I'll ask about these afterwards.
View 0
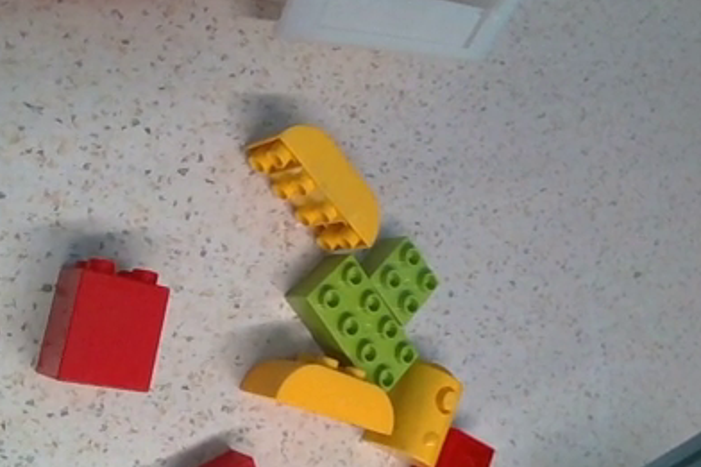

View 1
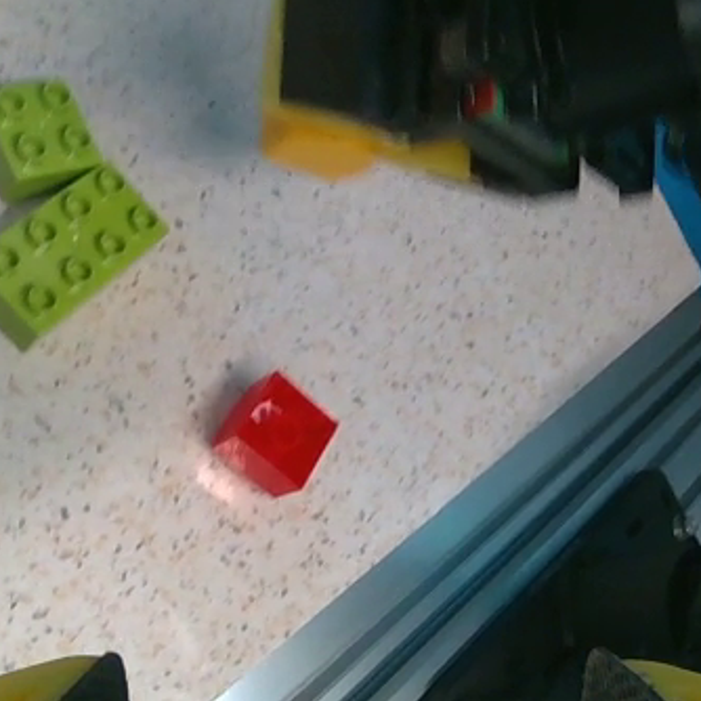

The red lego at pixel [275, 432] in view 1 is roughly 3.6 cm across.
